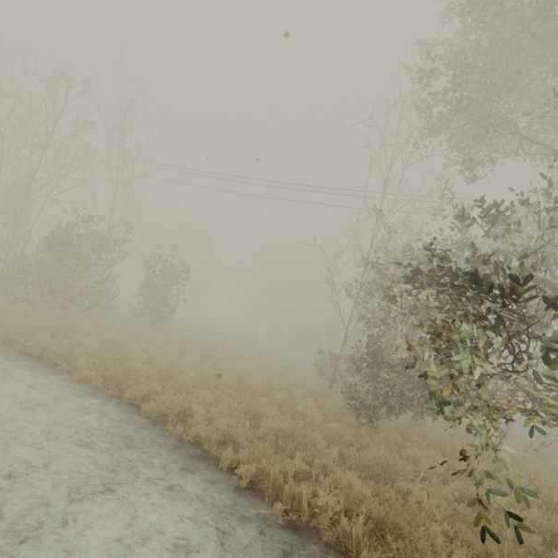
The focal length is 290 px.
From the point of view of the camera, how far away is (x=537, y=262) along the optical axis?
3.76m

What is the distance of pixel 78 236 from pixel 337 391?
1512 cm

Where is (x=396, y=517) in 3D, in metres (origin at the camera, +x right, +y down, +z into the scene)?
(1.79, 3.62, 4.41)

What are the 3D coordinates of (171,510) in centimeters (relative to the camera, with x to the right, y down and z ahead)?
(-161, 348, 437)

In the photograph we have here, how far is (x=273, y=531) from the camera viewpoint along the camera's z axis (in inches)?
174

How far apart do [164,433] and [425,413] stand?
970 centimetres

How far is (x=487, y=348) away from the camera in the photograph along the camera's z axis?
12.1 ft

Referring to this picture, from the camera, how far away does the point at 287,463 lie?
5714 mm

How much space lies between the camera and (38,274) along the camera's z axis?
14.0 meters

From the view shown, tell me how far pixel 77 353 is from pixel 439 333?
994 cm

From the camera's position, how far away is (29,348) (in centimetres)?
861

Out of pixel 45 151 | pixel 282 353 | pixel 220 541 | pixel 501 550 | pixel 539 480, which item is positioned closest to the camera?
pixel 220 541

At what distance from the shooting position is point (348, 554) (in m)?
4.30

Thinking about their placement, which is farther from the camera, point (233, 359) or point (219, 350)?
point (219, 350)

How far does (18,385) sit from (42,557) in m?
5.02

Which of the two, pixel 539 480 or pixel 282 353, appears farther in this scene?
pixel 282 353

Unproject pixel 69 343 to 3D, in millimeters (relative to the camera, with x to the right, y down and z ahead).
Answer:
(-6770, 2104, 9525)

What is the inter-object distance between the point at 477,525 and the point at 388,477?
3.52m

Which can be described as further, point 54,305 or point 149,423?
point 54,305

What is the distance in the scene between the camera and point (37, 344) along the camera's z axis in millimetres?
9093

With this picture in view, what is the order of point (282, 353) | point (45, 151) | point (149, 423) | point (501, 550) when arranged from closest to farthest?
point (501, 550) < point (149, 423) < point (45, 151) < point (282, 353)

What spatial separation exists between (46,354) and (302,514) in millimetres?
8217
